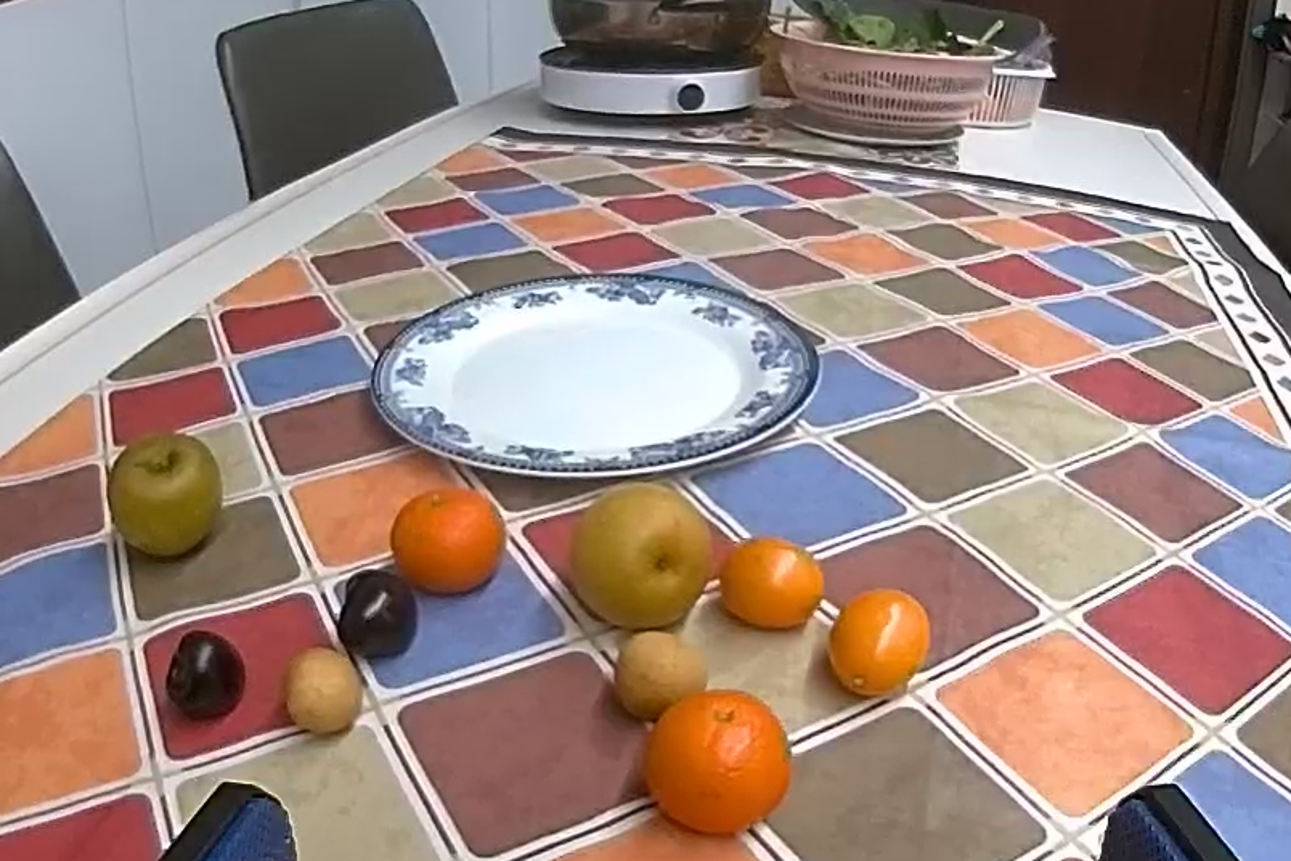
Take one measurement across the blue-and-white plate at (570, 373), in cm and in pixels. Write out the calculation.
Physical size ≈ 21.4 cm
Edges: (373, 376), (818, 376)
Size in pixels = 818 - 373 = 445 px
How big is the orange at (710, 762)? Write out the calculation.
Physical size ≈ 3.8 cm
Edges: (644, 762), (789, 762)
Size in pixels = 789 - 644 = 145 px
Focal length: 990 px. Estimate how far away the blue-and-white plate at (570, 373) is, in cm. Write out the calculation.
Depth = focal length × physical size / size in pixels = 990 × 21.4 / 445 = 47.6 cm
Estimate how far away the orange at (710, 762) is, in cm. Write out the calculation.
Depth = focal length × physical size / size in pixels = 990 × 3.8 / 145 = 25.9 cm
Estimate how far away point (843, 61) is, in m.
0.867
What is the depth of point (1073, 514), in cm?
40.1
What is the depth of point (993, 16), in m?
1.384
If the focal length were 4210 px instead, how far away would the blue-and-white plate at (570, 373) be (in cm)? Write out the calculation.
Depth = focal length × physical size / size in pixels = 4210 × 21.4 / 445 = 202.5 cm
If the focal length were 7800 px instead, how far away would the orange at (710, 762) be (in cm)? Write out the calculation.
Depth = focal length × physical size / size in pixels = 7800 × 3.8 / 145 = 204.4 cm
